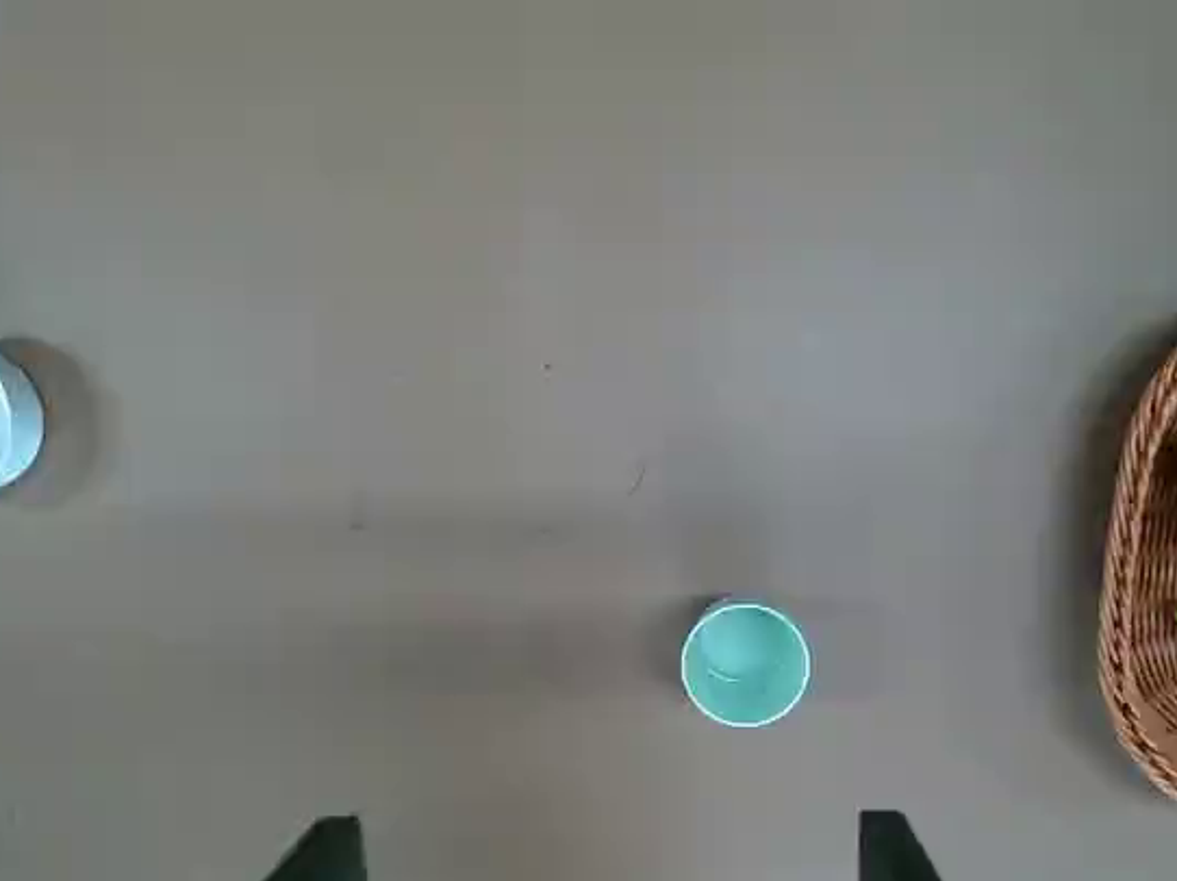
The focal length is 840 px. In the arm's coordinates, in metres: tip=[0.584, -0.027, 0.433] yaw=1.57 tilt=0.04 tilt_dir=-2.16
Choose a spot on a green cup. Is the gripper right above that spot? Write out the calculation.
Green cup: at (748, 662)
Spot straight below the gripper: (677, 545)
Gap right in the image ≈ 0.047 m
Gap up in the image ≈ -0.078 m
Image right, in the arm's axes = (cos(yaw), sin(yaw)) = (cos(1.57), sin(1.57)) = (0.001, 1.000)
Image up, in the arm's axes = (-sin(yaw), cos(yaw)) = (-1.000, 0.001)
Move = gap right × image right + gap up × image up = 0.047 × (0.001, 1.000) + (-0.078) × (-1.000, 0.001) = (0.078, 0.047) m
Target = tip + move = (0.584, -0.027) + (0.078, 0.047) = (0.662, 0.020) m
Length of the move = √(0.078² + 0.047²) = 0.091 m
Lined up (within 0.02 m)? 0.091 ≥ 0.02, so no
